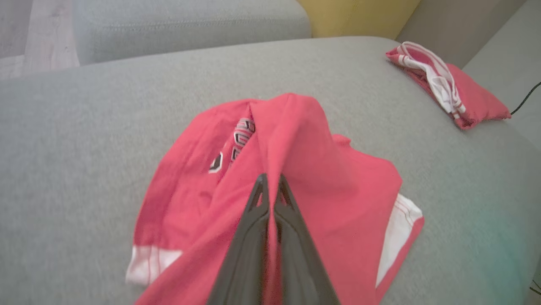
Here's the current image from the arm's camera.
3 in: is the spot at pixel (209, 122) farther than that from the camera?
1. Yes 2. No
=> 1
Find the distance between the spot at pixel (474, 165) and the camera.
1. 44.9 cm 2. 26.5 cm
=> 2
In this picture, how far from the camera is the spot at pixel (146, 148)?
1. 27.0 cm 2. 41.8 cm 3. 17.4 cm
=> 3
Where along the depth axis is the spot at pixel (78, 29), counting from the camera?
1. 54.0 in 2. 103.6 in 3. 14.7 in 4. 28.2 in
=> 3
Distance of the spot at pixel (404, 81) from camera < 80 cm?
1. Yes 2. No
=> 1
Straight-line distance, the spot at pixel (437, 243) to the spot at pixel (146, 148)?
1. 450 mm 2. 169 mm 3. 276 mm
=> 3
